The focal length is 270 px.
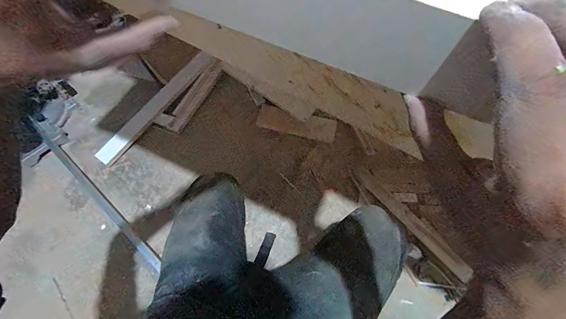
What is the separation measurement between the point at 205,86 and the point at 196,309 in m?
0.789

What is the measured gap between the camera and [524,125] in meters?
0.099

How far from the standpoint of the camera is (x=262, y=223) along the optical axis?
882 millimetres

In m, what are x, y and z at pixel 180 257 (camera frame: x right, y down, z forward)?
(-0.210, 0.200, 0.548)

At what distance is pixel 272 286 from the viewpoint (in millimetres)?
504

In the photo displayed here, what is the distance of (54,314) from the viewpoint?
2.419 ft

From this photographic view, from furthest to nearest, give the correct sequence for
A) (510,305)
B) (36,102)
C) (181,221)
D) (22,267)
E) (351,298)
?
(36,102), (22,267), (181,221), (351,298), (510,305)

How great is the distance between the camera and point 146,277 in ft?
2.567

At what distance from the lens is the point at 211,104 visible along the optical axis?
1.029m

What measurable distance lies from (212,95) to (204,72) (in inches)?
3.60

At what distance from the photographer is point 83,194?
885 mm

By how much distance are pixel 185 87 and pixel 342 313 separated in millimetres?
904

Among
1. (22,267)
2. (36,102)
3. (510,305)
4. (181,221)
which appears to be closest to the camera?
(510,305)

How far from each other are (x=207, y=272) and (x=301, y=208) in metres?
0.439

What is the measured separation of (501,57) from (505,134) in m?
0.031

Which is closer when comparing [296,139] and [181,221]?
[181,221]

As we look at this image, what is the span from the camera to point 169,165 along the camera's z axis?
3.044 feet

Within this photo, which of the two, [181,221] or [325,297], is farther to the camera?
[181,221]

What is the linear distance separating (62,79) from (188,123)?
1.537 ft

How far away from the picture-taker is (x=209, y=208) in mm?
615

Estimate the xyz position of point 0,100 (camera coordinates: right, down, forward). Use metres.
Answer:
(-0.913, -0.189, 0.863)

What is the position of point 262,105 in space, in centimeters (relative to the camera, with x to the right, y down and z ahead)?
(-8.1, -20.8, 103.6)
